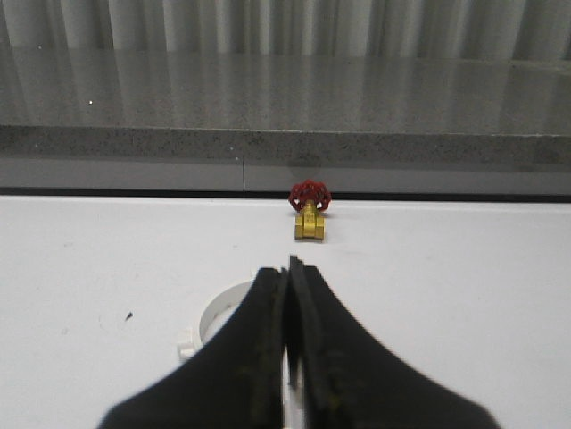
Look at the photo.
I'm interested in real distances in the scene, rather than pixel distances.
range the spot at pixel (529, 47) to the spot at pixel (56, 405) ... 1264 millimetres
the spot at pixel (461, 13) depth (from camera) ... 1083 millimetres
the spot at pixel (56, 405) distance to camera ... 306 millimetres
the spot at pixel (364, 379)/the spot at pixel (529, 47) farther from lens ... the spot at pixel (529, 47)
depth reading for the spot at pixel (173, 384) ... 65 millimetres
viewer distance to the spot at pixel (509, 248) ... 494 millimetres
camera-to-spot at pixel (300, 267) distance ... 121 millimetres
